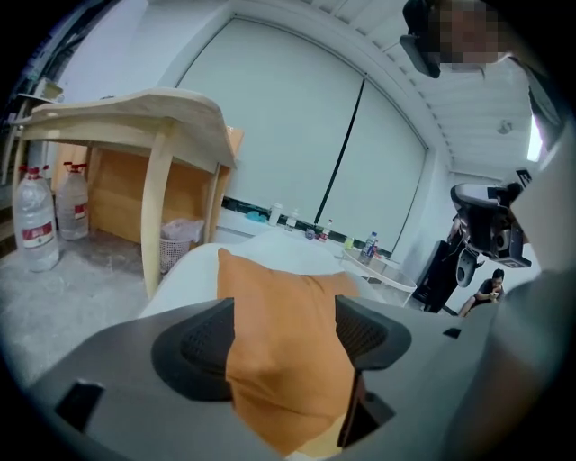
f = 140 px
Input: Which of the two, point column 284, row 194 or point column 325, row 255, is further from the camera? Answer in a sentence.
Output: Checking point column 284, row 194 against point column 325, row 255, the farther from the camera turns out to be point column 284, row 194.
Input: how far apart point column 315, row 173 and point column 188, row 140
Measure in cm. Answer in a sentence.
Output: From point column 315, row 173 to point column 188, row 140 it is 117.0 cm.
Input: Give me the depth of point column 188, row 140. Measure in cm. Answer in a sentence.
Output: Looking through the camera, point column 188, row 140 is about 28.5 cm away.
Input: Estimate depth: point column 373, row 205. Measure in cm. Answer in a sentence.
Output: The distance from the camera to point column 373, row 205 is 158.8 cm.
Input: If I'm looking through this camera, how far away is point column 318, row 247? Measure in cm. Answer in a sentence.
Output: Point column 318, row 247 appears at a camera distance of 58.4 cm.
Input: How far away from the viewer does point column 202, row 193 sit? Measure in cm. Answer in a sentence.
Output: Measured from the camera, point column 202, row 193 is 80.6 cm away.
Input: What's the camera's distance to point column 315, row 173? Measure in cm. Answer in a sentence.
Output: The distance from the camera to point column 315, row 173 is 126.5 cm.
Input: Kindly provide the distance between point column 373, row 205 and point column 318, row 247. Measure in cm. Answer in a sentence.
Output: The 3D distance between point column 373, row 205 and point column 318, row 247 comes to 147.4 cm.
